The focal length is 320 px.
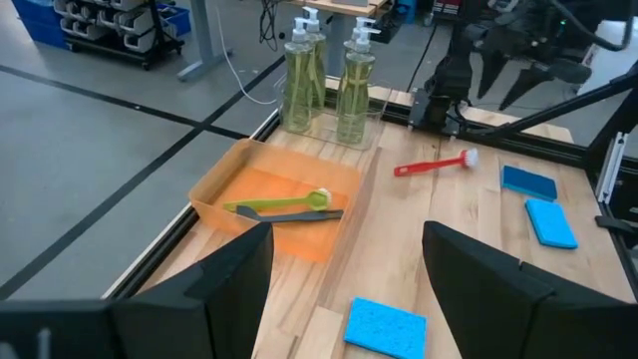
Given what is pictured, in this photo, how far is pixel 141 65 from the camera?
9.196ft

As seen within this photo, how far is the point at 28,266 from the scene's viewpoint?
139.2 cm

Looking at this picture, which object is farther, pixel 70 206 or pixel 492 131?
pixel 70 206

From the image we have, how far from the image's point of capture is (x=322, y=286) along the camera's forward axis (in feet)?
1.617

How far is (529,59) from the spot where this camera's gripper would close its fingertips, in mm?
485

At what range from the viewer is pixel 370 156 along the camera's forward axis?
2.416 feet

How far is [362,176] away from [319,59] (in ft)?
0.980

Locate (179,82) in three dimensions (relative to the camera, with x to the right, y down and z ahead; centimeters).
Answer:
(-117.2, -82.7, 265.3)

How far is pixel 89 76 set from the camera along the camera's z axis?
2630 mm

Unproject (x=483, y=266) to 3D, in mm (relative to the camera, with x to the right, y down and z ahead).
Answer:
(37, 19, 73)

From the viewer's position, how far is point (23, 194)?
1.679 m

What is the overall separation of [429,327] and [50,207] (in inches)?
76.29

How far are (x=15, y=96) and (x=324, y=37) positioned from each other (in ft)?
9.199

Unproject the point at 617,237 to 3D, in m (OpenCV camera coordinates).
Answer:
(0.558, 0.105, 0.602)

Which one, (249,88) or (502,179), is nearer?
(502,179)

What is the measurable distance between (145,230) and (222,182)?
119.1 cm

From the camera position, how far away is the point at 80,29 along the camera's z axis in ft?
9.131

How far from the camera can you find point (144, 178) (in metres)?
1.828

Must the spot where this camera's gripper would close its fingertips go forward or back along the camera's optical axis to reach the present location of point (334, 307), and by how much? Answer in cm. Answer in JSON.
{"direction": "forward", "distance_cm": 36.1}

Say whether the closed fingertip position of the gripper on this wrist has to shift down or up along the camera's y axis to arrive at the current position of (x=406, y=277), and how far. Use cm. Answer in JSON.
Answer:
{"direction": "down", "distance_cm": 13.3}

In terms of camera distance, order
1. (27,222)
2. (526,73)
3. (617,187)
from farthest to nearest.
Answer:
(27,222) → (617,187) → (526,73)

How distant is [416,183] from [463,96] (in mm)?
250

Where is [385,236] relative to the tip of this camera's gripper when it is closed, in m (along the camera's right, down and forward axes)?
(0.102, 0.077, 0.460)

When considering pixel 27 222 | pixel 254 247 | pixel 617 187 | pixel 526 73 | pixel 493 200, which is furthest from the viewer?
pixel 27 222

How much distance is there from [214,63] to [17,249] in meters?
2.063

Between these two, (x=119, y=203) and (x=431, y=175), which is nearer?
(x=431, y=175)

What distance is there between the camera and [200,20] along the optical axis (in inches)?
105.45
